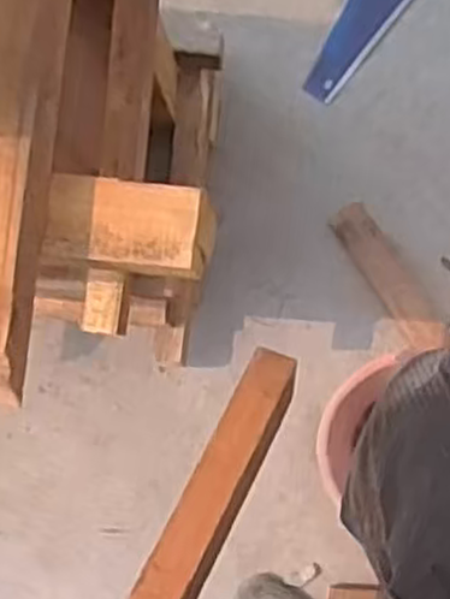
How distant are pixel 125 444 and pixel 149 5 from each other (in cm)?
65.8

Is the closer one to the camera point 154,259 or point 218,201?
point 154,259

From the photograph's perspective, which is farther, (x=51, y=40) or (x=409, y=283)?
(x=409, y=283)

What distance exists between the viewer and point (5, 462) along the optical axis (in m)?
1.359

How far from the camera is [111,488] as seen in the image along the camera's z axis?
134.5 cm

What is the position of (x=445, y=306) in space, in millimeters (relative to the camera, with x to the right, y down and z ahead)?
(322, 9, 1307)

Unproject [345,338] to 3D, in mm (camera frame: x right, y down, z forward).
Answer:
(178, 58, 1331)

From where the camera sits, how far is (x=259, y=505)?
129.4 centimetres

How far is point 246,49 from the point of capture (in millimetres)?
1419

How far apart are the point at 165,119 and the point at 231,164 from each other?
0.140m

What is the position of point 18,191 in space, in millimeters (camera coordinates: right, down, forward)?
(-117, -60, 557)

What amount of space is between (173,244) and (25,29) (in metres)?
0.146

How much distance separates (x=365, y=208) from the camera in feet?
4.483

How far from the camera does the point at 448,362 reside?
0.674m

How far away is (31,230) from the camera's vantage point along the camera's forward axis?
578 mm

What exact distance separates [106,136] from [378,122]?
61.9 centimetres

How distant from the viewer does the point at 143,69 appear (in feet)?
2.978

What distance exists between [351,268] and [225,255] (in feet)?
0.622

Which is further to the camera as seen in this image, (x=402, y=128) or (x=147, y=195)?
(x=402, y=128)

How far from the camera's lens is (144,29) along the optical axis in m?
0.910

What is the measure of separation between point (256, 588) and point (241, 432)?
692 mm
